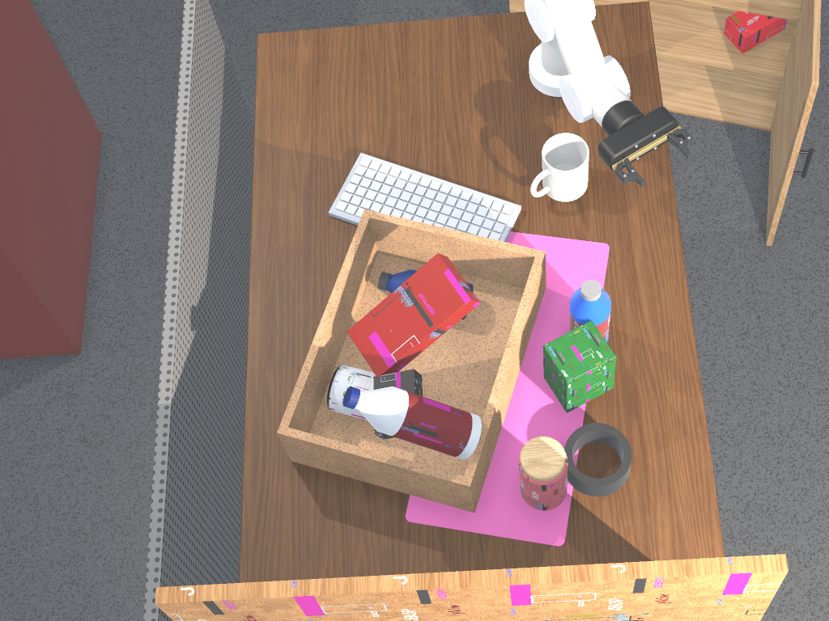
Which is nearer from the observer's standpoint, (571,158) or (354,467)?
(354,467)

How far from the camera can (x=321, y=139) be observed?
234.6cm

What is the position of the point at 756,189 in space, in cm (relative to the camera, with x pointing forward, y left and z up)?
(328.4, -84.6, 29.9)

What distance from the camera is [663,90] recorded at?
135.24 inches

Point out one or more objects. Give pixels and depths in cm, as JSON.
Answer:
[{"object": "mug", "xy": [563, 168], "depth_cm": 226.7}, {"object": "box", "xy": [579, 366], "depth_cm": 197.2}]

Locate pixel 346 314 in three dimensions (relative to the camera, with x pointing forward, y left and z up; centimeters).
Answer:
(212.7, 11.0, -0.7)

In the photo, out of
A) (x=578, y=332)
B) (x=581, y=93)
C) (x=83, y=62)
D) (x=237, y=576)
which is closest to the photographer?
(x=578, y=332)

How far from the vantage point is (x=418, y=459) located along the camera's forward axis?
2.053 meters

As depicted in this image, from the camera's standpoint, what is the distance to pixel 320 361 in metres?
2.050

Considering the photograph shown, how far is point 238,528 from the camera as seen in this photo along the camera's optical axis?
234.9 cm

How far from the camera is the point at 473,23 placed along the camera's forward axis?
2.430m

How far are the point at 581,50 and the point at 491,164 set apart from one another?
25.5 centimetres

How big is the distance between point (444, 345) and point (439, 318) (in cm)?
16.8

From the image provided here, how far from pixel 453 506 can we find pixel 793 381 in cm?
132.1

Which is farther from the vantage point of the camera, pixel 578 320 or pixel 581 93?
pixel 581 93

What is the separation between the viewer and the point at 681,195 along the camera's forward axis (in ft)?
10.819

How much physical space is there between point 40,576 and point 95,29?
5.120 ft

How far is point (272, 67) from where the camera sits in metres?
2.429
